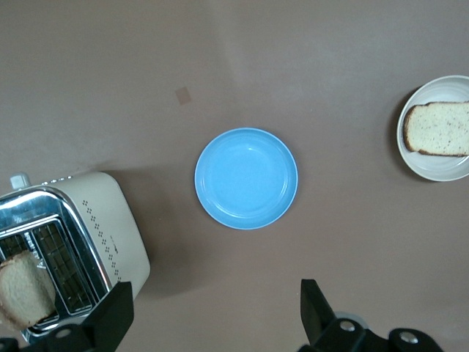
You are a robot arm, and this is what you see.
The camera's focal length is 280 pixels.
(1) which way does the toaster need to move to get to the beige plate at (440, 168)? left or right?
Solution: right
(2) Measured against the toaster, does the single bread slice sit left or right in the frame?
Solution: right
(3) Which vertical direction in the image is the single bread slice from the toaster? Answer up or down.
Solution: up
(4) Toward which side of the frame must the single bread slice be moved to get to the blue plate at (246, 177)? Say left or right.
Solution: left
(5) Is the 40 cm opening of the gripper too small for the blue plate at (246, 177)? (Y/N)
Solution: N
